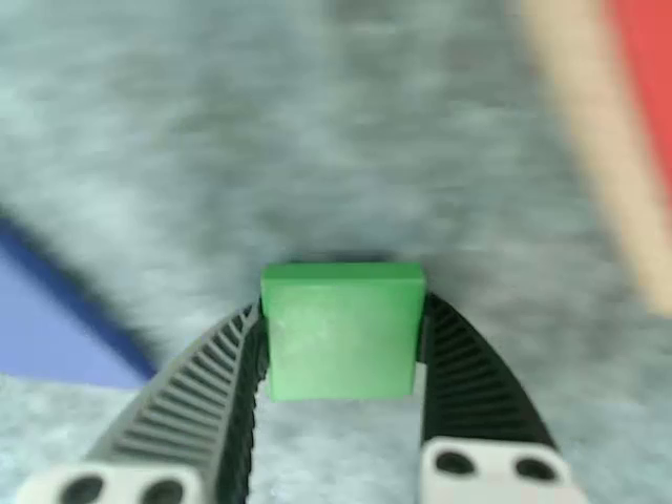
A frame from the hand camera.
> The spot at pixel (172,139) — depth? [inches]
3.8 inches
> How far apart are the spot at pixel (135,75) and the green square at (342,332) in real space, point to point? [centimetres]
6.9 centimetres
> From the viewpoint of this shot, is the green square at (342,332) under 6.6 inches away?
yes
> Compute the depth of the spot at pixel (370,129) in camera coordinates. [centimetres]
9.6 centimetres
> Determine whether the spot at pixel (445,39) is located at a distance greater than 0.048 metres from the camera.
yes
